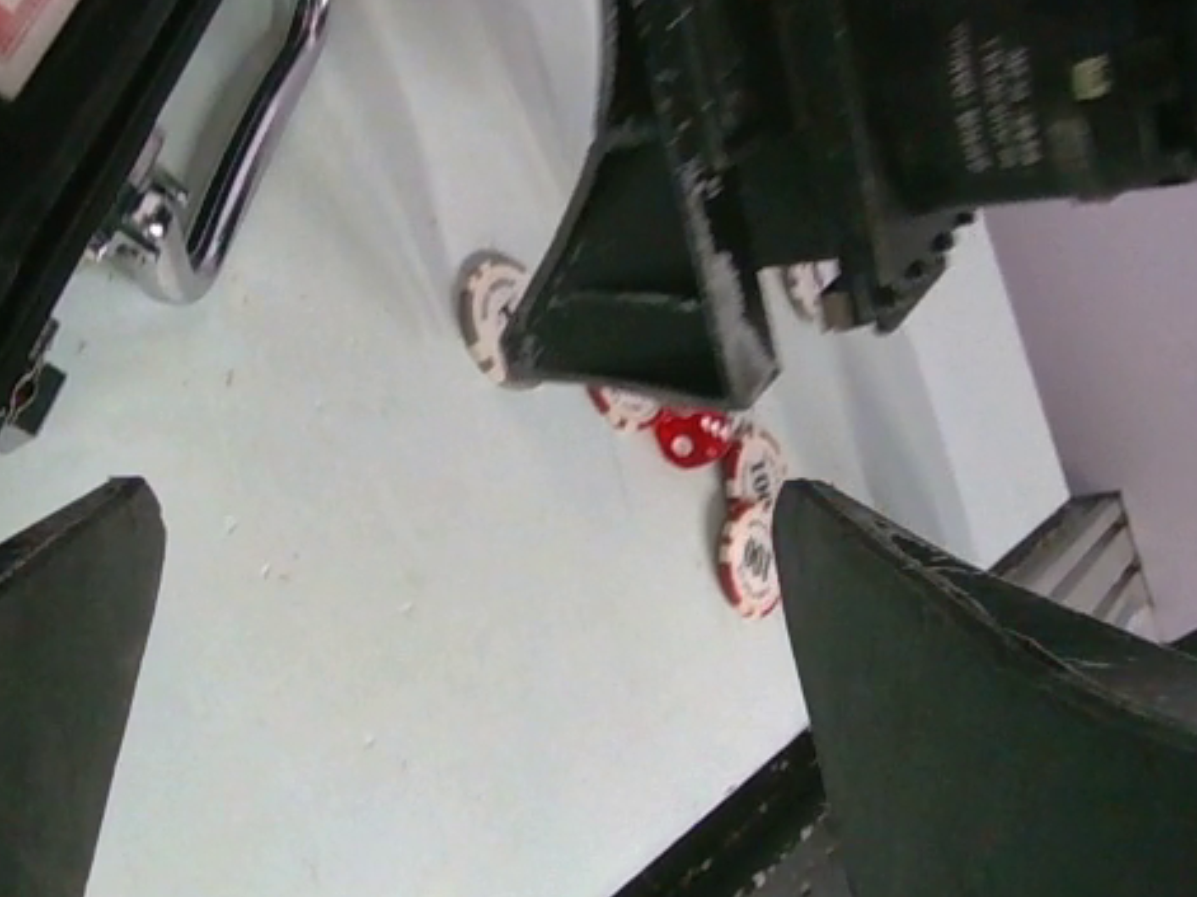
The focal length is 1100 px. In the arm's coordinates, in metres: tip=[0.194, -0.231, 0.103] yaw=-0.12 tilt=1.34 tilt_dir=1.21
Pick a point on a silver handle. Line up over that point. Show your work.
Silver handle: at (163, 242)
Where the gripper would land: (106, 596)
Gap right in the image ≈ -0.010 m (measured parallel to the ground, though from here the point appears right of the landing spot)
Gap up in the image ≈ 0.063 m
Image right, in the arm's axes = (cos(yaw), sin(yaw)) = (cos(-0.12), sin(-0.12)) = (0.993, -0.120)
Image up, in the arm's axes = (-sin(yaw), cos(yaw)) = (0.120, 0.993)
Move = gap right × image right + gap up × image up = -0.010 × (0.993, -0.120) + 0.063 × (0.120, 0.993) = (-0.002, 0.064) m
New position = tip + move = (0.194, -0.231) + (-0.002, 0.064) = (0.192, -0.167) m
Distance to move = √((-0.002)² + 0.064²) = 0.064 m
Lined up already (within 0.02 m)? 0.064 ≥ 0.02, so no
